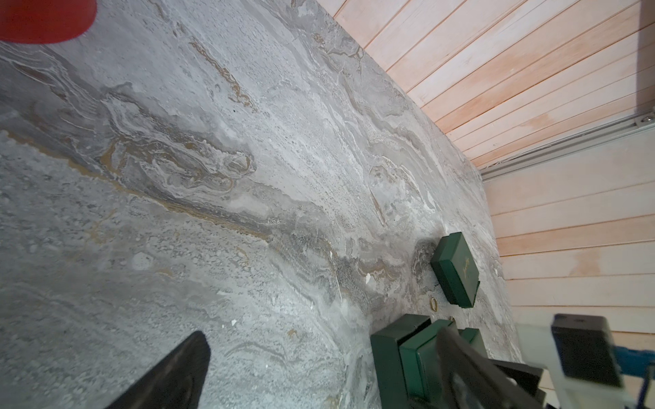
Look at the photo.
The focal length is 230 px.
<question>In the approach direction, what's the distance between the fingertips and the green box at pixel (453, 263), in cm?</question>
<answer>21.5 centimeters</answer>
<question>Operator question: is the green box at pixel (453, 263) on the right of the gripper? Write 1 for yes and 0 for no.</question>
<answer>1</answer>
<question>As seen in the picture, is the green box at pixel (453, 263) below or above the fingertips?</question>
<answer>above</answer>
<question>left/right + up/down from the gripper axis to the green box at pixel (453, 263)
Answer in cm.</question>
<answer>right 20.2 centimeters and down 13.9 centimeters</answer>
